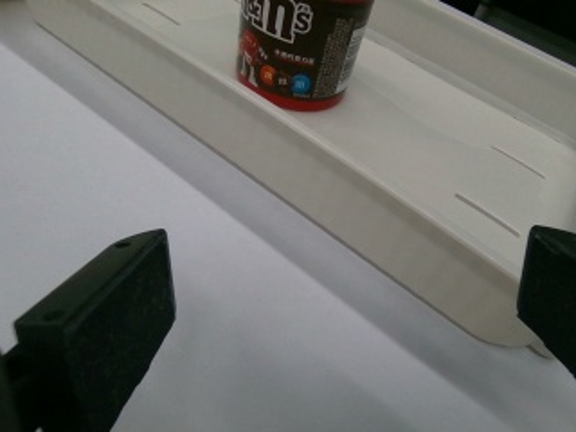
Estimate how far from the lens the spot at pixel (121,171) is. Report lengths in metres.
0.165 metres.

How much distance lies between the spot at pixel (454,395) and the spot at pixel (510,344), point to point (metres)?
0.030 metres.

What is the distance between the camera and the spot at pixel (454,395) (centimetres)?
12.8 centimetres.

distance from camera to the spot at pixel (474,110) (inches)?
10.1 inches.

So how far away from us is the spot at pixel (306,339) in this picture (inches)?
5.2 inches.

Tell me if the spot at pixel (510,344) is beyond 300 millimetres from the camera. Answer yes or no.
No.

